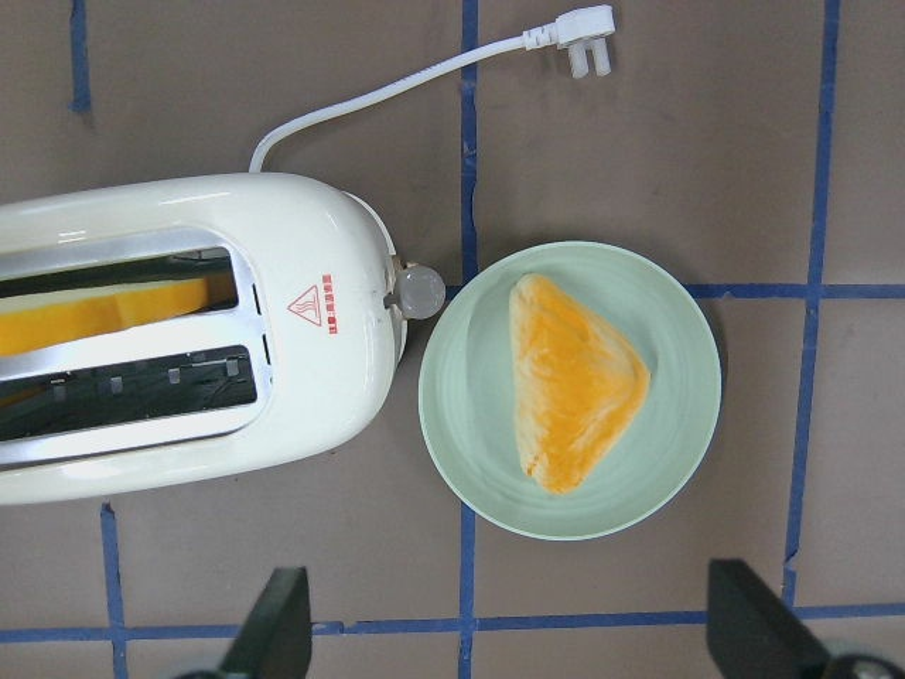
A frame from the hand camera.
(1) Question for the scene: gripper goes 90 mm ahead in its facing direction — is the toaster still beyond it?
1. Yes 2. No
Solution: 1.
(2) Side offset from my fingertips to the toaster?
1. left by 119 mm 2. right by 119 mm
Solution: 1.
(3) in the cam frame, jaws up or down toward the toaster
1. down 2. up
Solution: 2.
